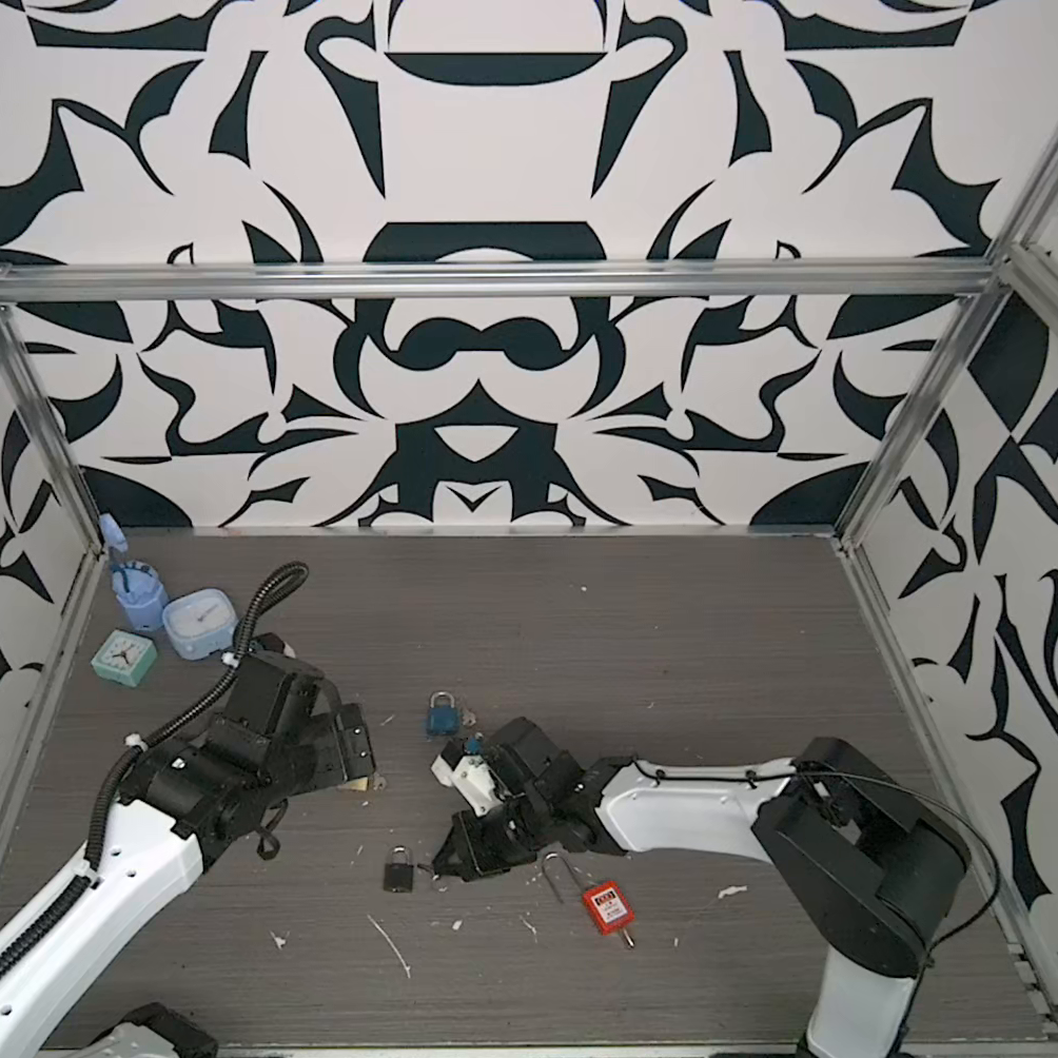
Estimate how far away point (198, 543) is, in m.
1.285
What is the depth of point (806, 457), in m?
1.206
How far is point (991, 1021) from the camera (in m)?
0.828
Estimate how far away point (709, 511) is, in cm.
128.1
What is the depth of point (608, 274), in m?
0.962
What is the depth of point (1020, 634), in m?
0.935
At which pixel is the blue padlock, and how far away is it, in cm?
(442, 721), 101.7 cm
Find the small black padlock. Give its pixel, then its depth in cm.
(399, 874), 88.8 cm
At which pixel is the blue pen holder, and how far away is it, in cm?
(141, 592), 106.1 cm
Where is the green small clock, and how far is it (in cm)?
(123, 657), 105.7 cm
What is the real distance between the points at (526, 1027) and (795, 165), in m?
0.957
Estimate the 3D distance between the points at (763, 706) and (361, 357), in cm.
70.3
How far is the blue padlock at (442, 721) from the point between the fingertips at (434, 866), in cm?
19.4
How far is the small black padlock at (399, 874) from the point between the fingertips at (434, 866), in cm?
4.0
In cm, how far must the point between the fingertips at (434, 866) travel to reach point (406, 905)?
5.2
